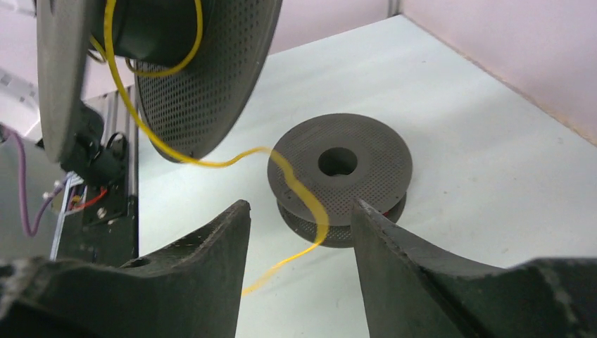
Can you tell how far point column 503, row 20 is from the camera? About 563 mm.
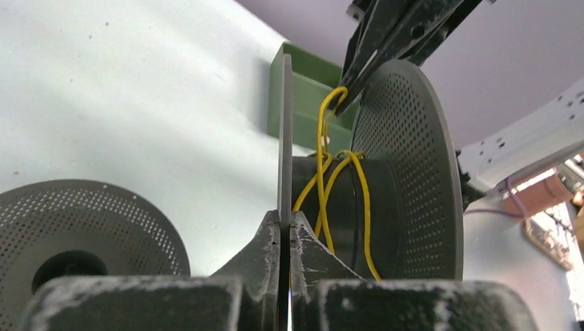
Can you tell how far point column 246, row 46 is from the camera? About 701 mm.
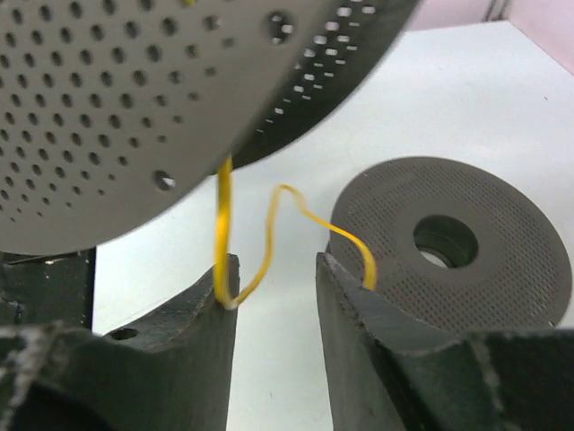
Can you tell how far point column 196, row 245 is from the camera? About 399 mm.
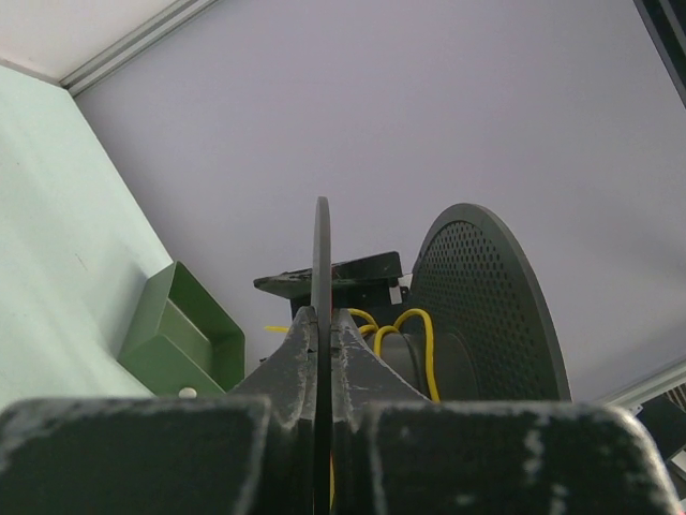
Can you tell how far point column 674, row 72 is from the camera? About 2313 mm.
